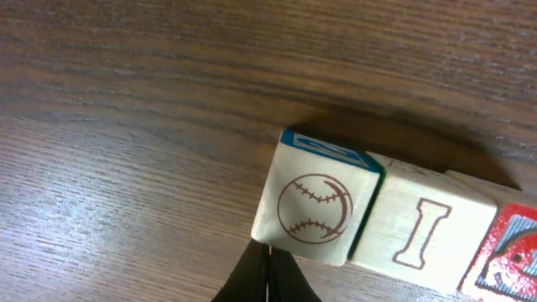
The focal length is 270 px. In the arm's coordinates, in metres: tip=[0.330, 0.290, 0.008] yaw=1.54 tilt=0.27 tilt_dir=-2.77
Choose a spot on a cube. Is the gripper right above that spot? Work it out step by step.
Cube: at (323, 176)
Where the gripper would land: (270, 227)
Gap right in the picture ≈ 0.017 m
Gap up in the picture ≈ 0.032 m
Picture right, in the arm's axes = (cos(yaw), sin(yaw)) = (cos(1.54), sin(1.54)) = (0.031, 1.000)
Picture up, in the arm's axes = (-sin(yaw), cos(yaw)) = (-1.000, 0.031)
Move = gap right · picture right + gap up · picture up = 0.017 · (0.031, 1.000) + 0.032 · (-1.000, 0.031) = (-0.031, 0.018) m
Goal = tip + move = (0.330, 0.290) + (-0.031, 0.018) = (0.299, 0.308) m
Distance to move = √((-0.031)² + 0.018²) = 0.036 m
Lined up (within 0.02 m)? 0.036 ≥ 0.02, so no
